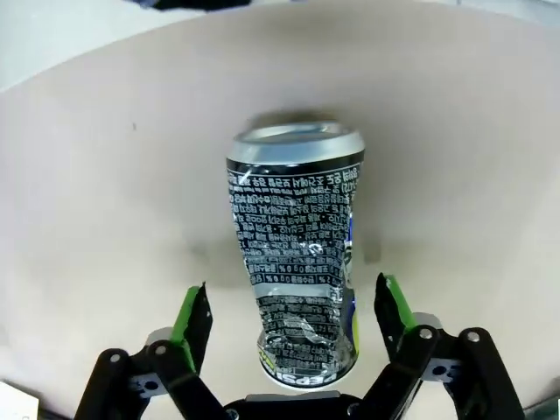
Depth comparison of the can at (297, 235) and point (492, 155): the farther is point (492, 155).
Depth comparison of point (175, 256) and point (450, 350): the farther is point (175, 256).
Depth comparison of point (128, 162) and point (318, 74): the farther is point (128, 162).
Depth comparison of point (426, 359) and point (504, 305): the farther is point (504, 305).
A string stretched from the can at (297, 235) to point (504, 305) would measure sixteen centimetres.
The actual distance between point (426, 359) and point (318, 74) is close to eleven centimetres.
